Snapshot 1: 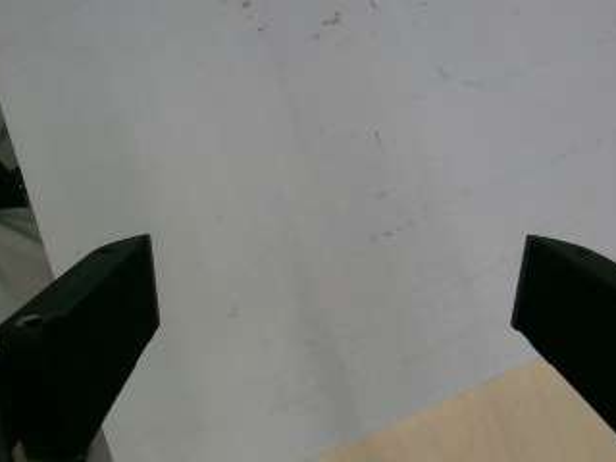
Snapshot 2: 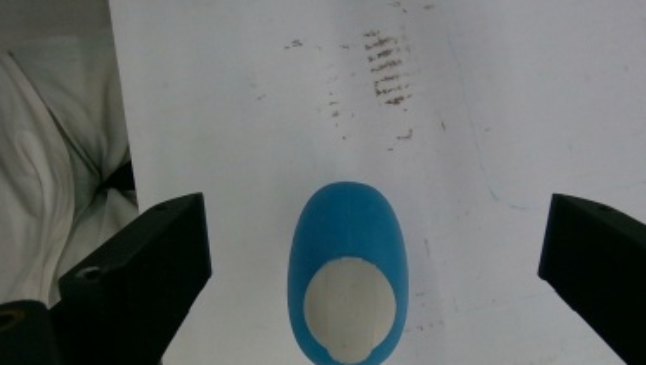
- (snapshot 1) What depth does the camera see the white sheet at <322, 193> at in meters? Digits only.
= 0.291
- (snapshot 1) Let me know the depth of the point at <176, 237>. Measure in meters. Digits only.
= 0.277
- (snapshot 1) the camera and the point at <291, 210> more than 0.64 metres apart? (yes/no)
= No.
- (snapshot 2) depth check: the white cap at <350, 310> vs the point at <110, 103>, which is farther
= point at <110, 103>
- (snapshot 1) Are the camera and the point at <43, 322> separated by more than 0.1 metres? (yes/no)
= No.
